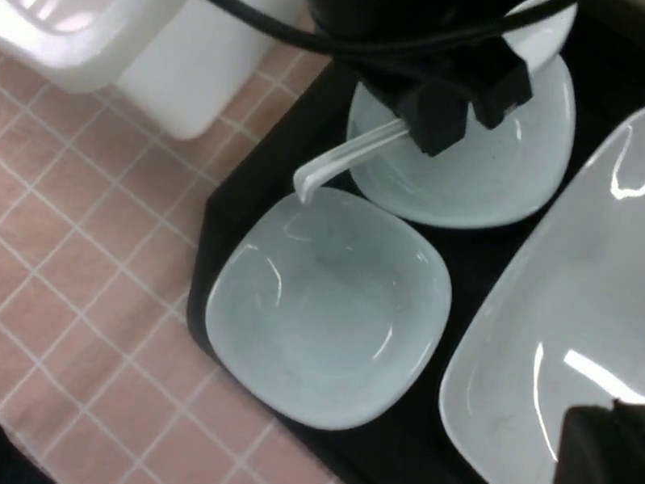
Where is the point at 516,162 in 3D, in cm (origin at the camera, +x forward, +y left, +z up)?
(42.7, -11.3, 4.7)

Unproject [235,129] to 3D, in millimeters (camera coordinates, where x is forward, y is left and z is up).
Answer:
(496, 58, 75)

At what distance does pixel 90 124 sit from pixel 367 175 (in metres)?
0.21

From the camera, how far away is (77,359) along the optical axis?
1.531 ft

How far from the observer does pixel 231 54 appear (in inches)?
18.55

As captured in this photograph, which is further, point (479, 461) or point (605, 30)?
point (605, 30)

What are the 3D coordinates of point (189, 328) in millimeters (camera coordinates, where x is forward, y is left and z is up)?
(456, 83, -54)

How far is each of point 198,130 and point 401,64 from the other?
0.785 feet

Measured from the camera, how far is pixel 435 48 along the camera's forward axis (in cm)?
26.7

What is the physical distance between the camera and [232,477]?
42.2 cm

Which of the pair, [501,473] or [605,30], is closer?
[501,473]

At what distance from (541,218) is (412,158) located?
0.279 ft

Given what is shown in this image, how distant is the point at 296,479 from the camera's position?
0.41 m

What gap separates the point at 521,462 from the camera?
15.18 inches

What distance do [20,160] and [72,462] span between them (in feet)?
0.71

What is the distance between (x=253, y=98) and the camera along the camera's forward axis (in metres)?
0.50

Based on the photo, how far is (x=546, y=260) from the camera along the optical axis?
0.42 meters

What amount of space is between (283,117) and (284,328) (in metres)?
0.13

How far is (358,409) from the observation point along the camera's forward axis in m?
0.40

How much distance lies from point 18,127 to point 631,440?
522 millimetres
